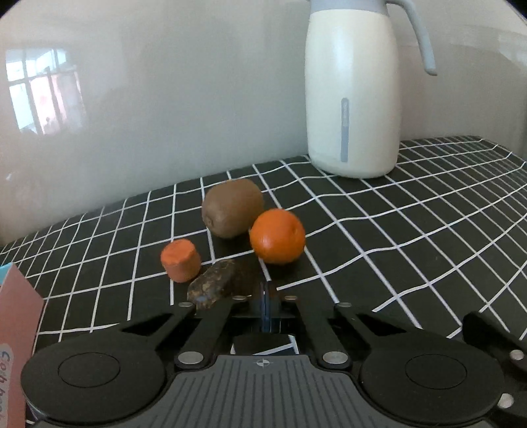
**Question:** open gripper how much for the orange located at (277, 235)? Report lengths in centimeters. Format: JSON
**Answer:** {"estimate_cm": 4}

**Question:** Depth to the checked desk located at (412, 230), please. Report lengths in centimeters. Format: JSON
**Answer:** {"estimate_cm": 21}

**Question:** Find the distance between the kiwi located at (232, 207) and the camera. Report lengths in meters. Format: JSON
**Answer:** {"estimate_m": 0.20}

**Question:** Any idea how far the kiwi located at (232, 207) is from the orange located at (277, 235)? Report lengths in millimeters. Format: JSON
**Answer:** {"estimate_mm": 49}

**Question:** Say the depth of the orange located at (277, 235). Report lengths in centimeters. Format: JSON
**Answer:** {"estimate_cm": 17}

